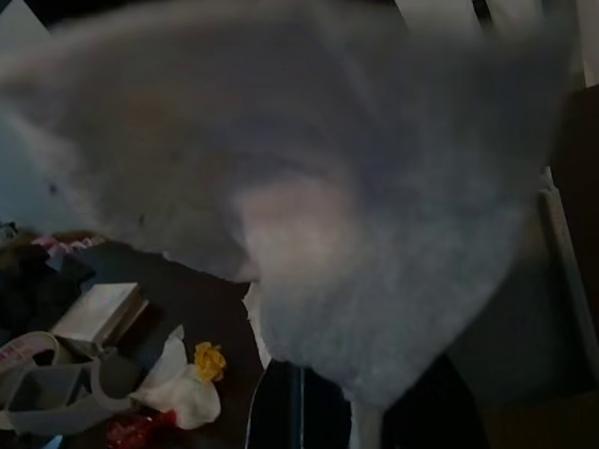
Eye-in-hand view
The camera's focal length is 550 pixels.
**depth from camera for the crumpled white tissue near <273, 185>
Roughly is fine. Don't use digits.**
seventy-three millimetres

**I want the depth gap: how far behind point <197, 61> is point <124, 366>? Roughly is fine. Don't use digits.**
four hundred eight millimetres

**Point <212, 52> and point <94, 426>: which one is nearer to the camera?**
point <212, 52>

